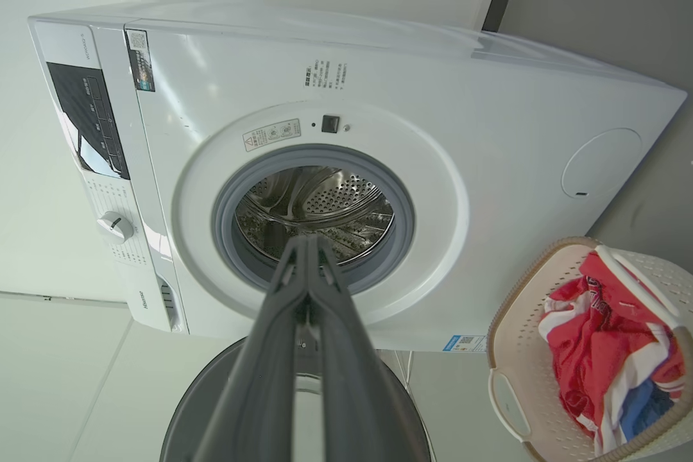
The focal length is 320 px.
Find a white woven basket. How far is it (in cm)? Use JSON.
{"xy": [554, 441], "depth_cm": 44.8}
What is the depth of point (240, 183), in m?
0.481
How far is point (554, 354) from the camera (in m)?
0.523
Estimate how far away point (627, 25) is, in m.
0.489
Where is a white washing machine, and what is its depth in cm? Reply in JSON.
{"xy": [441, 145], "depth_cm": 42.0}
